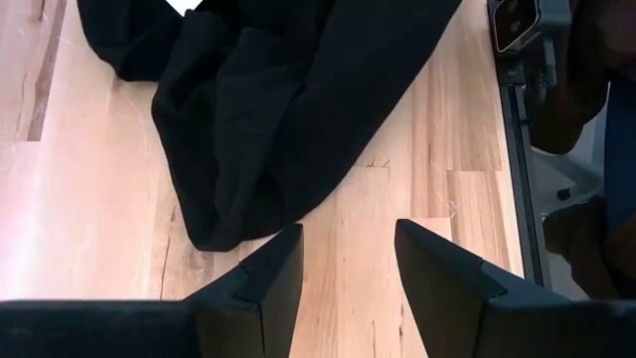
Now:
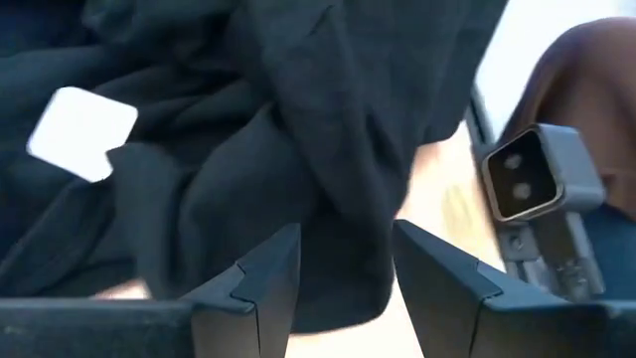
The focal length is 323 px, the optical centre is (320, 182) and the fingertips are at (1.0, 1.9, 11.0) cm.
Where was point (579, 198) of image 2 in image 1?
[551, 22]
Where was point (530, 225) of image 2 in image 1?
[520, 54]
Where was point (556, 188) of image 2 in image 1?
[535, 15]
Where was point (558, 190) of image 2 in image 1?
[537, 16]
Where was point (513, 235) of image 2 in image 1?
[509, 66]
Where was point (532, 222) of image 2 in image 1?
[521, 51]
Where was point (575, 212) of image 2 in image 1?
[549, 38]
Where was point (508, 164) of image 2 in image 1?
[509, 8]
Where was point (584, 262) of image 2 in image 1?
[549, 67]
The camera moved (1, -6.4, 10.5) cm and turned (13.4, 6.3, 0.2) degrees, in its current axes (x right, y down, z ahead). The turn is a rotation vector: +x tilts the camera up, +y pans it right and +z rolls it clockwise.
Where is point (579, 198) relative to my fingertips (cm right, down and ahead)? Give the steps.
Match in image 1: (551, 22)
Lens distortion: small
Corrected for the turn = (551, 22) rotated by (-13.4, -6.3, -0.2) degrees = (486, 114)
Parallax in x = 486 - 579 = -93 px
Pixels from centre = 486 - 320 = 166 px
Depth = (focal length * move right - pixels from centre * move ahead) / parallax = (323 * 1 - 166 * 10.5) / (-93) = (323 - 1743) / (-93) = -1420 / (-93) = 15.3 cm
Right of the camera ≈ 12.5 cm
Down from the camera ≈ 0.8 cm
From the fingertips = (right, down, depth) - fingertips = (12.5, 0.8, 15.3) - (1.0, 1.9, 11.0) = (11.5, -1.1, 4.3) cm
If I closed now, would that point be between the fingertips? no
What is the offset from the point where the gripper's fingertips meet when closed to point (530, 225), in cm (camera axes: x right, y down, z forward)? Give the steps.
Match in image 1: (520, 54)
Lens distortion: small
Corrected for the turn = (520, 54) rotated by (-13.4, -6.3, -0.2) degrees = (464, 139)
Parallax in y = 139 - 225 = -86 px
Pixels from centre = 139 - 182 = -43 px
Depth = (focal length * move down - pixels from centre * move ahead) / parallax = (323 * (-6.4) - (-43) * 10.5) / (-86) = (-2067.2 - (-451.5)) / (-86) = -1615.7 / (-86) = 18.8 cm
Right of the camera = (x - centre x) * depth / focal length = (530 - 320) * 18.8 / 323 = 12.2 cm
Down from the camera = (y - centre y) * depth / focal length = (225 - 182) * 18.8 / 323 = 2.5 cm
From the fingertips = (right, down, depth) - fingertips = (12.2, 2.5, 18.8) - (1.0, 1.9, 11.0) = (11.2, 0.6, 7.8) cm
If I closed now, would that point be between the fingertips? no
